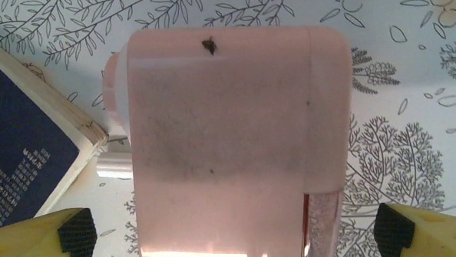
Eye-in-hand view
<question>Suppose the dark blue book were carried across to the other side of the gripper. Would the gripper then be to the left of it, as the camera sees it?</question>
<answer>yes</answer>
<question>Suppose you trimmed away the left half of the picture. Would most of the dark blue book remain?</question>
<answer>no</answer>
